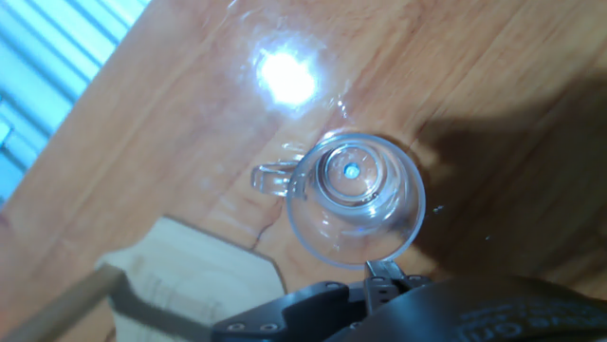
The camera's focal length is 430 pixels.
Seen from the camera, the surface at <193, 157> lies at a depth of 419 mm.
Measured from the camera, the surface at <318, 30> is 392 mm away.
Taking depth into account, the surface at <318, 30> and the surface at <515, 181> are 230 mm apart.
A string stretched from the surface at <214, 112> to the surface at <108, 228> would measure 163 mm.
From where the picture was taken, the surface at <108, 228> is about 437 mm away.
